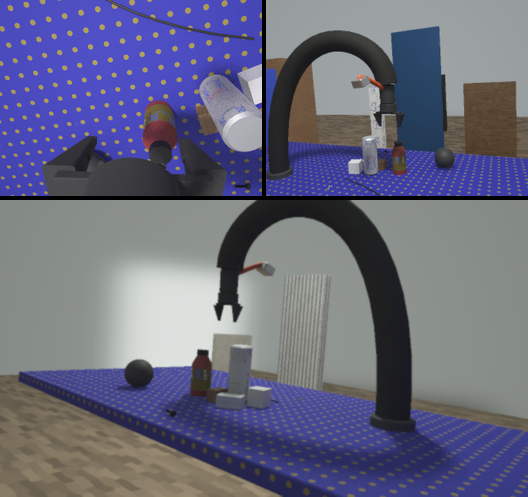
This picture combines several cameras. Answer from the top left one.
the can offset from gripper (L/R) = Right by 101 millimeters.
the block at pixel (206, 120) horizontal offset from tool tip = Right by 102 millimeters.
the bottle horizontal side vs hand = Right.
